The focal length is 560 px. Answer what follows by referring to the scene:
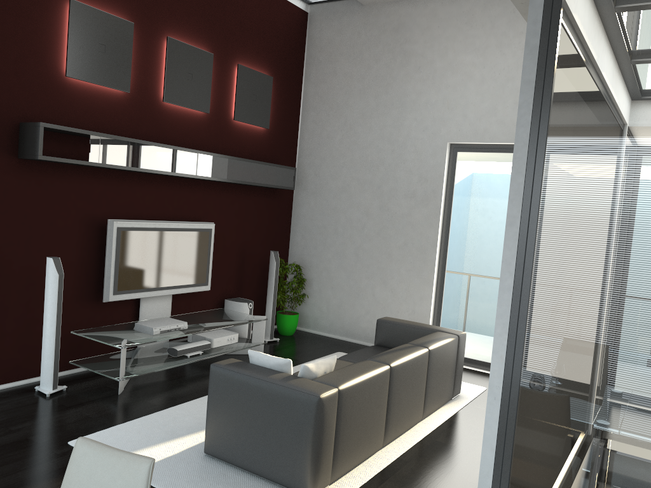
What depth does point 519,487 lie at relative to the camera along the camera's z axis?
2.04 m

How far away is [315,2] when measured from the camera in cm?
789

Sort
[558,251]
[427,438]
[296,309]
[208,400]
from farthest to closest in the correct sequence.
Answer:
[296,309] > [427,438] > [208,400] > [558,251]

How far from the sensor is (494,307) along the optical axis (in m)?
6.72

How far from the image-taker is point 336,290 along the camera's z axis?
7773mm

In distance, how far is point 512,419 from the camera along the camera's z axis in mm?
2049

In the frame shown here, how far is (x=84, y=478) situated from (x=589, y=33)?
2.22 meters

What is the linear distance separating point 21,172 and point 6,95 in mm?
635

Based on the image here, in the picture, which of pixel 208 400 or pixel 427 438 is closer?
pixel 208 400

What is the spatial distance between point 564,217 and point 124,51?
4.82m

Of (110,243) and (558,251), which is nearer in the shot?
(558,251)

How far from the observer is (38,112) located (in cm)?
487

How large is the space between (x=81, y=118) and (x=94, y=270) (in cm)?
145

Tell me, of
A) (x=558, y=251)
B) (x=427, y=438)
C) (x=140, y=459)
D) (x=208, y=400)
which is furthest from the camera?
(x=427, y=438)

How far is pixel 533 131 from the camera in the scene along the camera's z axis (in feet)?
6.56

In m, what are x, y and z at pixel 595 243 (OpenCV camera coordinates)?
(0.91, 0.00, 1.90)

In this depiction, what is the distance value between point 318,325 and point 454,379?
280 centimetres

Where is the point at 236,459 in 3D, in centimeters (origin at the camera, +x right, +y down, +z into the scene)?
(-59, 142, 372)

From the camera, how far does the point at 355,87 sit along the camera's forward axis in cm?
759

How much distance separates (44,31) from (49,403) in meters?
3.14

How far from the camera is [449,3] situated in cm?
687

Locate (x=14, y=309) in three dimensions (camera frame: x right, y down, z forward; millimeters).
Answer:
(-2691, 565, 4884)

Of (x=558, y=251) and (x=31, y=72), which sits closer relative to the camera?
(x=558, y=251)
